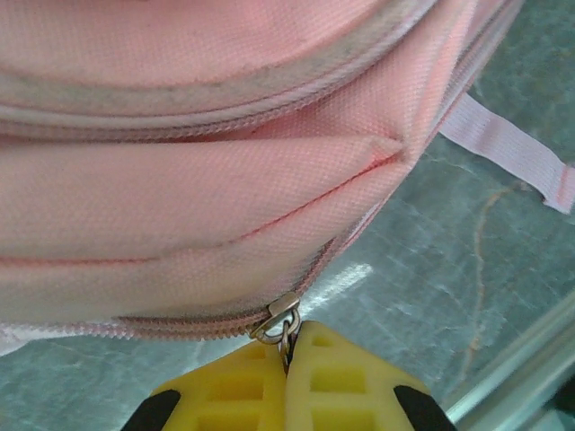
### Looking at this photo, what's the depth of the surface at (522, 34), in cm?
19.6 cm

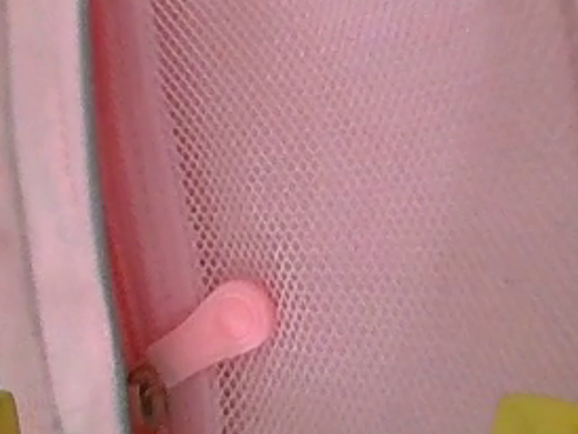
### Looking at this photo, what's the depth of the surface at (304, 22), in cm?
15.5 cm

